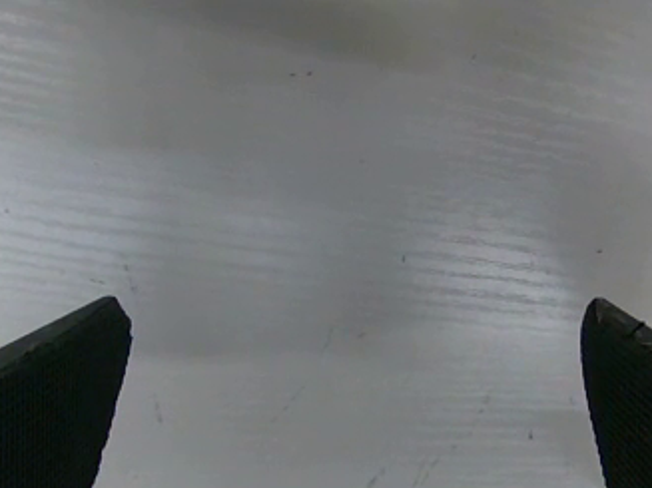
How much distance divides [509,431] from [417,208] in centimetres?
8.3

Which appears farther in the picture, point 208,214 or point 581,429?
point 581,429

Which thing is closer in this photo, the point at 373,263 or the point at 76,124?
the point at 76,124

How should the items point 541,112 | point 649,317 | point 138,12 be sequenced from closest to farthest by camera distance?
point 138,12 → point 541,112 → point 649,317

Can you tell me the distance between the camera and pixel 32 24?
166 millimetres

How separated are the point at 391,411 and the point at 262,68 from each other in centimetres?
10.7

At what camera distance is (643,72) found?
7.37 inches

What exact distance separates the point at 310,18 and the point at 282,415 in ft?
0.362

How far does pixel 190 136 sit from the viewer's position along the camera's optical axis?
0.181 m

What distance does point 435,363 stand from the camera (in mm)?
221

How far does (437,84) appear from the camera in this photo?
0.599 feet

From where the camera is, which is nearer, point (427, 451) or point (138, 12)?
point (138, 12)

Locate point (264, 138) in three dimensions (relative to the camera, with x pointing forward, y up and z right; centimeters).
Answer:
(18.4, 2.5, -1.4)

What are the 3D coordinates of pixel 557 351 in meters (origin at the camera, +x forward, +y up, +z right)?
(0.225, -0.031, 0.067)

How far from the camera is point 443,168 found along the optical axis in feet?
0.633

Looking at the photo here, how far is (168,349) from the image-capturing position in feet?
0.682

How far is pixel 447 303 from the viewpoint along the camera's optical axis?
0.212m

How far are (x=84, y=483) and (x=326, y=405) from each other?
0.326 ft

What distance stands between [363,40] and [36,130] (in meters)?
0.075

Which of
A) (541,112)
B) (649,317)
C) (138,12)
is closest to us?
(138,12)

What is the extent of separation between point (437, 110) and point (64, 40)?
0.084 m

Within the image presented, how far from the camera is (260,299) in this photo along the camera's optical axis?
0.669 feet

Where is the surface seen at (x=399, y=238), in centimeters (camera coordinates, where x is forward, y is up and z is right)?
(20.1, 0.2, 1.9)
